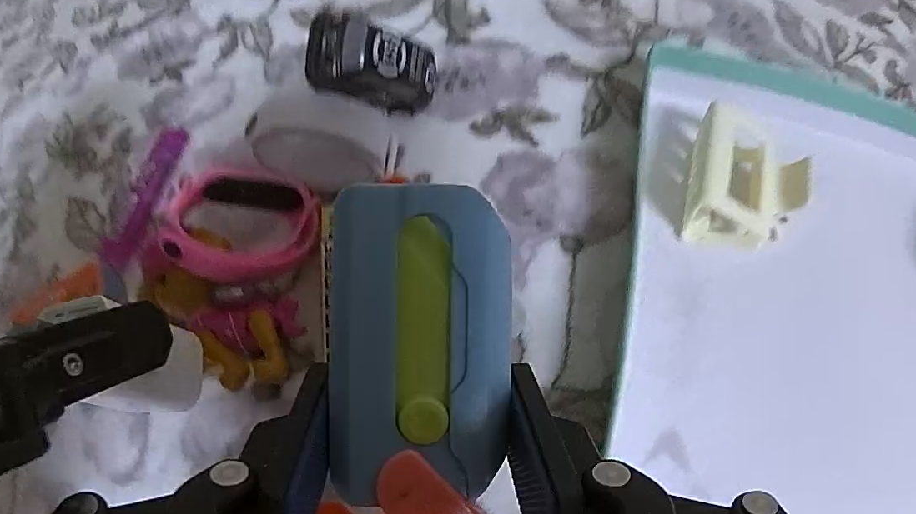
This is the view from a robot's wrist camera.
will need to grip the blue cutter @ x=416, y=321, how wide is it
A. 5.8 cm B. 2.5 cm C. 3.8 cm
C
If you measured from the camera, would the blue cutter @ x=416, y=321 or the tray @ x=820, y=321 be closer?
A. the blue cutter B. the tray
A
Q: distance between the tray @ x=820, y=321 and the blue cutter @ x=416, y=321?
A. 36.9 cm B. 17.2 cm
B
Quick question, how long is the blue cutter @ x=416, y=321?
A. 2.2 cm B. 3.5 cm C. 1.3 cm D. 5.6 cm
D
